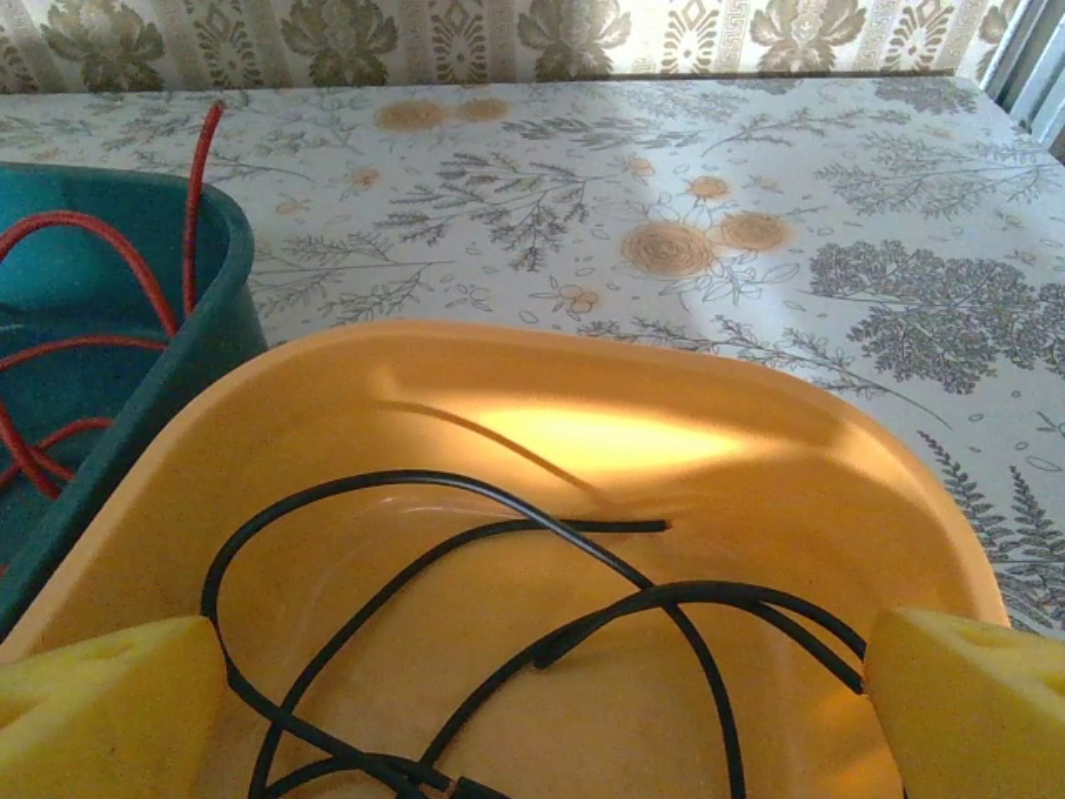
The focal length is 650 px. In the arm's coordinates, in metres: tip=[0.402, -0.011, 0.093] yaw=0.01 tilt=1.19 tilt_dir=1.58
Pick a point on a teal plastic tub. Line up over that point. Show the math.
Teal plastic tub: at (183, 358)
Spot straight below the gripper: (548, 777)
Error right in the image ≈ -0.082 m
Error up in the image ≈ 0.073 m
Image right, in the arm's axes = (cos(yaw), sin(yaw)) = (cos(0.01), sin(0.01)) = (1.000, 0.010)
Image up, in the arm's axes = (-sin(yaw), cos(yaw)) = (-0.010, 1.000)
Move = error right · image right + error up · image up = -0.082 · (1.000, 0.010) + 0.073 · (-0.010, 1.000) = (-0.083, 0.072) m
New position = tip + move = (0.402, -0.011) + (-0.083, 0.072) = (0.319, 0.061) m
Length of the move = √((-0.083)² + 0.072²) = 0.110 m
Lined up before moving (within 0.02 m)? 0.110 ≥ 0.02, so no
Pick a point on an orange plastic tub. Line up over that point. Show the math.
Orange plastic tub: at (549, 358)
Spot straight below the gripper: (548, 777)
Error right in the image ≈ 0.003 m
Error up in the image ≈ 0.073 m
Image right, in the arm's axes = (cos(yaw), sin(yaw)) = (cos(0.01), sin(0.01)) = (1.000, 0.010)
Image up, in the arm's axes = (-sin(yaw), cos(yaw)) = (-0.010, 1.000)
Move = error right · image right + error up · image up = 0.003 · (1.000, 0.010) + 0.073 · (-0.010, 1.000) = (0.002, 0.073) m
New position = tip + move = (0.402, -0.011) + (0.002, 0.073) = (0.404, 0.062) m
Length of the move = √(0.002² + 0.073²) = 0.073 m
Lined up before moving (within 0.02 m)? 0.073 ≥ 0.02, so no
